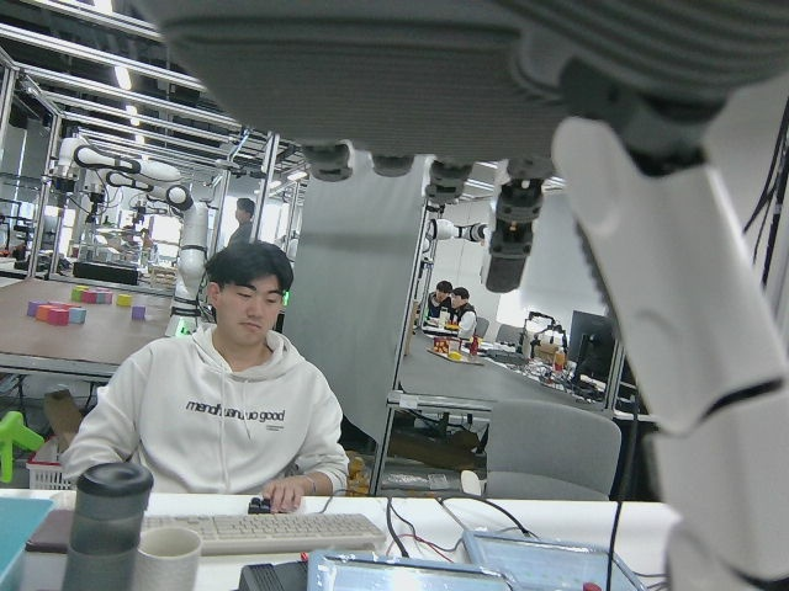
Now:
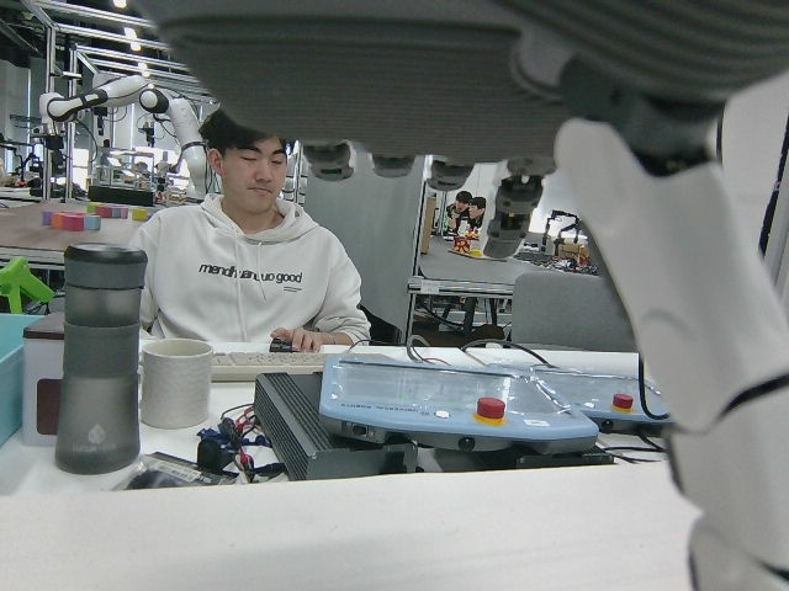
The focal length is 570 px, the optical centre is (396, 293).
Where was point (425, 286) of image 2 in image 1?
[404, 400]
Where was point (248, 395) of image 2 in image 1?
[232, 578]
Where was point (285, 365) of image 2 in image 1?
[267, 537]
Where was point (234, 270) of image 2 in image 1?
[220, 408]
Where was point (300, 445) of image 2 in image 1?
out of view
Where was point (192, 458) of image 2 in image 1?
out of view
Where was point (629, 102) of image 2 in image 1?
on the gripper
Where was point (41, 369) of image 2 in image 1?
[37, 583]
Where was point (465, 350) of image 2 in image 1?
[442, 502]
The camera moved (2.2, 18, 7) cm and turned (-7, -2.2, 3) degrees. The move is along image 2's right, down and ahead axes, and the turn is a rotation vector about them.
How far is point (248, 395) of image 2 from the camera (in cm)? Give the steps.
Same point in image 1: (232, 578)
Lens distortion: small
With the camera's turn undone = (232, 578) rotated by (7, 2.2, -3) degrees = (276, 500)
Parallax in y = 500 - 395 = 105 px
Pixels from centre = 500 - 293 = 207 px
Depth = (focal length * move down - pixels from centre * move ahead) / parallax = (570 * 18 - 207 * 7) / 105 = (10260 - 1449) / 105 = 8811 / 105 = 83.9 cm
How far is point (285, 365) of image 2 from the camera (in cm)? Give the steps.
Same point in image 1: (267, 537)
Lens distortion: small
With the camera's turn undone = (267, 537) rotated by (7, 2.2, -3) degrees = (305, 462)
Parallax in y = 462 - 365 = 97 px
Pixels from centre = 462 - 293 = 169 px
Depth = (focal length * move down - pixels from centre * move ahead) / parallax = (570 * 18 - 169 * 7) / 97 = (10260 - 1183) / 97 = 9077 / 97 = 93.6 cm
